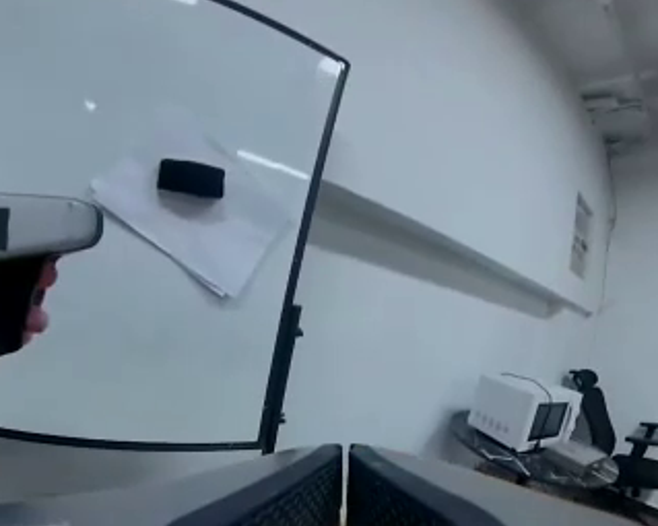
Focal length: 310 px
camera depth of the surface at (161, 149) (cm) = 52
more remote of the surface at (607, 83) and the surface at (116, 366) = surface at (607, 83)
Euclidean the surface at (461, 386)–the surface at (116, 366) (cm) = 148
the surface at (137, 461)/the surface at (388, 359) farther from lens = surface at (388, 359)
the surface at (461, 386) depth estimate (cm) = 142
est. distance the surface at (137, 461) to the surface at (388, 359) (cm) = 95
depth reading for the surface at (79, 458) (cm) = 65
